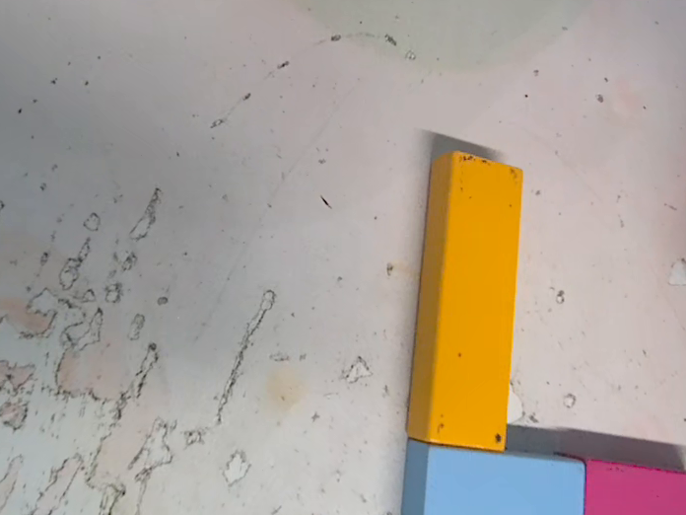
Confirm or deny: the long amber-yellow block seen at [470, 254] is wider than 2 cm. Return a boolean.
true
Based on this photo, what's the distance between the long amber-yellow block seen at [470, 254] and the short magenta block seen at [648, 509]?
Best guess: 10.6 cm.
